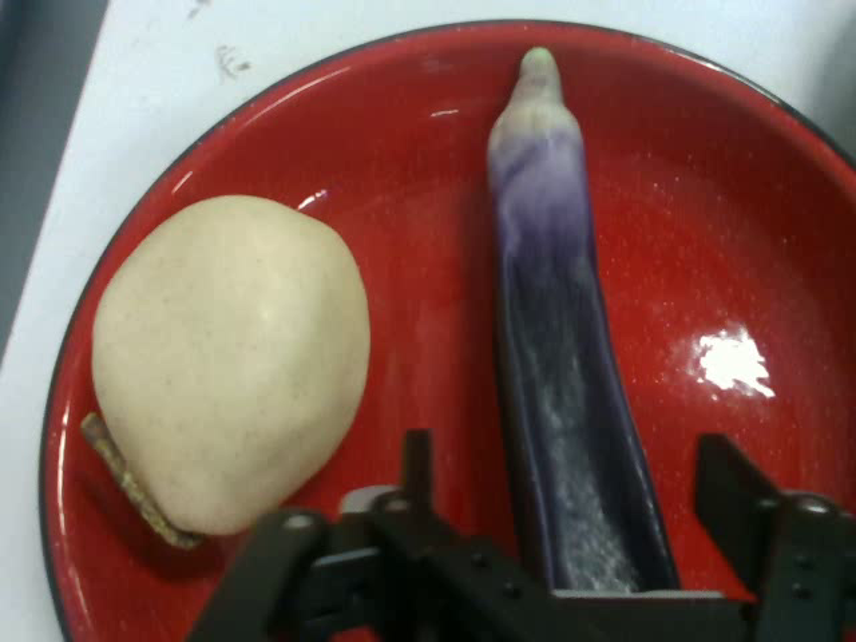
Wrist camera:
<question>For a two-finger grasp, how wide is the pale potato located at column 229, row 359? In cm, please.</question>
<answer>around 8.4cm</answer>
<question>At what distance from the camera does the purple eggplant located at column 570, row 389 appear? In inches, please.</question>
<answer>around 8.2in</answer>
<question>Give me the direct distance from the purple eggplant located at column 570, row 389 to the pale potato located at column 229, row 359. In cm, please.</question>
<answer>around 8.6cm</answer>
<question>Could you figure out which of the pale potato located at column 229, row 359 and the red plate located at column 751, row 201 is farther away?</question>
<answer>the red plate</answer>
